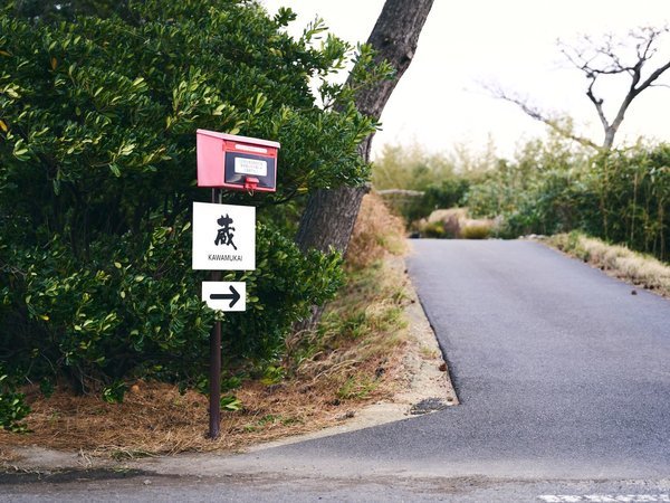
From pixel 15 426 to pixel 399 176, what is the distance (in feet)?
76.5

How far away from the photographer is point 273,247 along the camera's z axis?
6.16 meters

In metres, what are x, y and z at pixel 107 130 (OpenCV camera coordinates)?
(-1.63, -0.87, 5.47)

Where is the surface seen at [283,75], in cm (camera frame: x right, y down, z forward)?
(-46, -157, 679)

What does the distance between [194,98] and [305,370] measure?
3416 millimetres

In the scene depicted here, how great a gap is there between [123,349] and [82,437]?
0.80 metres

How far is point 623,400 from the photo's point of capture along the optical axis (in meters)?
6.66

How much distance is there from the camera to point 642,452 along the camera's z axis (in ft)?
18.0

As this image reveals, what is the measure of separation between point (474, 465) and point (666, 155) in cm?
1220

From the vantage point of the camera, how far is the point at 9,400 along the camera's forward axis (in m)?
5.27

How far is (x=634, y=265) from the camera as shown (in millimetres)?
12703

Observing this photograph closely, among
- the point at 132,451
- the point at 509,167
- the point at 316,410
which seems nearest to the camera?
the point at 132,451

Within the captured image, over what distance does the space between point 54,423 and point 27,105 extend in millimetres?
2676

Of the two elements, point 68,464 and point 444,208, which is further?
point 444,208

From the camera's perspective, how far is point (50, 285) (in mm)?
5223

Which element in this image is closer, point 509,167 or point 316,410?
point 316,410

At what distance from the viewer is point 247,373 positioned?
675cm

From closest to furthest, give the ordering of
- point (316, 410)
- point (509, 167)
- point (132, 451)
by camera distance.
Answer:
point (132, 451)
point (316, 410)
point (509, 167)

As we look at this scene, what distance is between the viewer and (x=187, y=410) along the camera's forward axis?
22.1 feet

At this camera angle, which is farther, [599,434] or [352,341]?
[352,341]

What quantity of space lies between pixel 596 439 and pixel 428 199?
2164 cm

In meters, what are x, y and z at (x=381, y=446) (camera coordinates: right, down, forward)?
(0.35, 1.48, 5.79)

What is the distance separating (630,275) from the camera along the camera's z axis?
12586 millimetres
